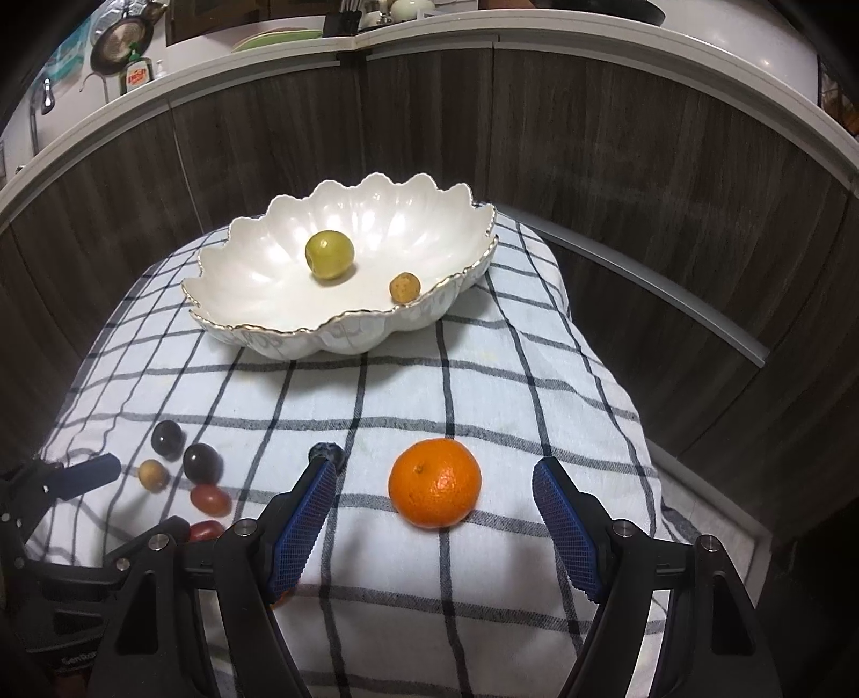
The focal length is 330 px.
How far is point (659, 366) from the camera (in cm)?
50.7
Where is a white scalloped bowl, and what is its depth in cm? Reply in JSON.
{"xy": [255, 294], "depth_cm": 29.1}
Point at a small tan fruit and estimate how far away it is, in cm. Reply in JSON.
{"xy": [403, 286], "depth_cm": 25.7}
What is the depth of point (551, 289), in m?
0.301
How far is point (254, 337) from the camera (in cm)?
17.8
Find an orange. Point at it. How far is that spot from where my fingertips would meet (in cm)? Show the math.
Where the fingertips would meet: pixel (438, 460), depth ≈ 12.9 cm
Orange: pixel (434, 483), depth ≈ 14.4 cm
Ahead = object depth - fingertip depth = 14.4 - 12.9 = 1.5 cm
Right of the fingertips ≈ -0.2 cm
Down from the fingertips ≈ 1.5 cm
Straight-line distance = √(ahead² + right² + down²) = √(1.5² + (-0.2)² + 1.5²) = 2.1 cm
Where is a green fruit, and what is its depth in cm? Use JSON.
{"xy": [329, 253], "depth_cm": 27.6}
